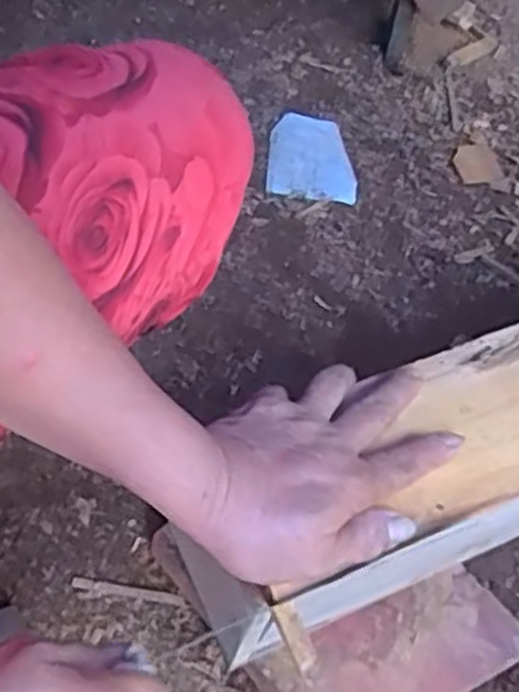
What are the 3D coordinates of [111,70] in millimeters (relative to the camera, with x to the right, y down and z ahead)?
(-67, -126, 350)

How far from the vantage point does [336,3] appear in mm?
1001

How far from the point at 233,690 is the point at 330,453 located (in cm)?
25.7

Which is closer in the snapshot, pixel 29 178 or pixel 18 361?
pixel 18 361

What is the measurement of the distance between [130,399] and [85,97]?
0.137 meters

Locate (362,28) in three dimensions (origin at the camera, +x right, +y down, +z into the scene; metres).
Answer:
(0.131, -0.399, 0.976)

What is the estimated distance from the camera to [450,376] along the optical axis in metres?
0.482

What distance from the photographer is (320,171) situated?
2.752ft

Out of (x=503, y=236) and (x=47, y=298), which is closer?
(x=47, y=298)

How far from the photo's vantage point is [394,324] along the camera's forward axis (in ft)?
2.469

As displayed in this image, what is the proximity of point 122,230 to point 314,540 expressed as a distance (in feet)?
0.543

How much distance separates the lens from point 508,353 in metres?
0.500

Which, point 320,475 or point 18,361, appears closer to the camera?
point 18,361

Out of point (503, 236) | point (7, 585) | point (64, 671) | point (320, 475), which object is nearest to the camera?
point (64, 671)

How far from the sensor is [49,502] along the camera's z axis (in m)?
0.621

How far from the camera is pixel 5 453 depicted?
628 mm

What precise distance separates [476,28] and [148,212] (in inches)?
31.75

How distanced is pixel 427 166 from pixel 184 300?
0.533 metres

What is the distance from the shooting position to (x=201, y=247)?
15.46 inches

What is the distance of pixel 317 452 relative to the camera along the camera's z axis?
40.3cm

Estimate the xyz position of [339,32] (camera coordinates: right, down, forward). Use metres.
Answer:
(0.101, -0.391, 0.970)

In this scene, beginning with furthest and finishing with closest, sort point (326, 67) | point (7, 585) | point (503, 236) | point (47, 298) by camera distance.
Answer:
point (326, 67) > point (503, 236) > point (7, 585) > point (47, 298)

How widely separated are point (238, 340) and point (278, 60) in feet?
1.300
